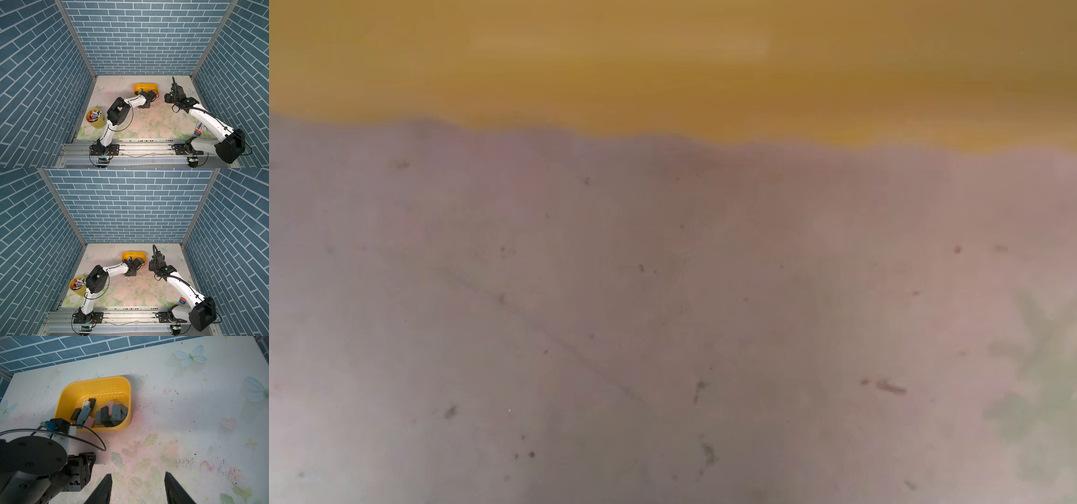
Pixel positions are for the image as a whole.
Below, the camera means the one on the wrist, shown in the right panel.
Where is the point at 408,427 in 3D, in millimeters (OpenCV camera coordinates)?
(-40, 25, 91)

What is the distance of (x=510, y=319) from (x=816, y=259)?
0.045 meters

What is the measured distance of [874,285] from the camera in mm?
91

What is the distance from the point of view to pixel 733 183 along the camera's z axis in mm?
91

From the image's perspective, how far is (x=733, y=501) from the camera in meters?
0.091

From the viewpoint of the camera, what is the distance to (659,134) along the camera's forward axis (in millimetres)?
91

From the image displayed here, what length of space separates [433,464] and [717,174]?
5.8 centimetres

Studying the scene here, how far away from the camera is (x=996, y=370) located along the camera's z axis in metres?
0.090

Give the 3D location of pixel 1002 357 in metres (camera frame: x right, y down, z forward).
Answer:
(0.047, 0.014, 0.090)

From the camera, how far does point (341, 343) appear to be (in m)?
0.092

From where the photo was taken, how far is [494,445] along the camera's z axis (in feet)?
0.299

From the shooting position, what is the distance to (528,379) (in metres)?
0.091

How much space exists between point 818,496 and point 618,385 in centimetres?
3.3

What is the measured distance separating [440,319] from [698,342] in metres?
0.038
